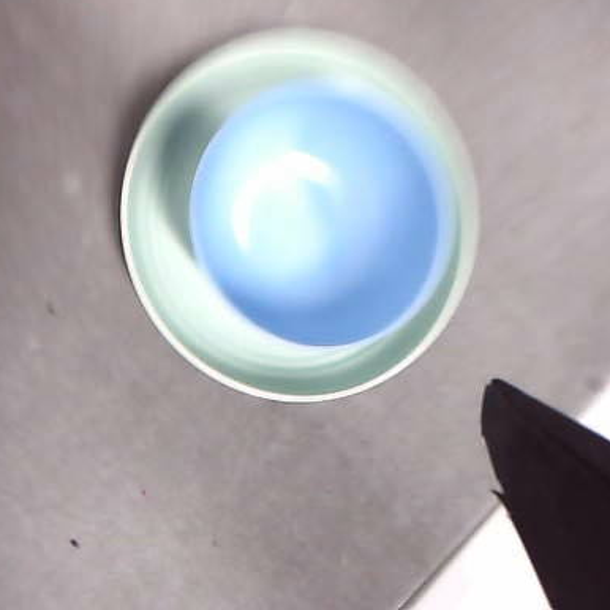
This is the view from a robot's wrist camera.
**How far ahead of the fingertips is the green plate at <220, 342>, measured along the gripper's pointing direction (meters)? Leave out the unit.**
0.248

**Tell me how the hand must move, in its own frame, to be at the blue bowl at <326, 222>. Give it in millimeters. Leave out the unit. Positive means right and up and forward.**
61, -70, 288

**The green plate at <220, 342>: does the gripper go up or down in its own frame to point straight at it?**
down

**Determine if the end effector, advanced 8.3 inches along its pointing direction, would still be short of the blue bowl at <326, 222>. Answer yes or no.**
yes

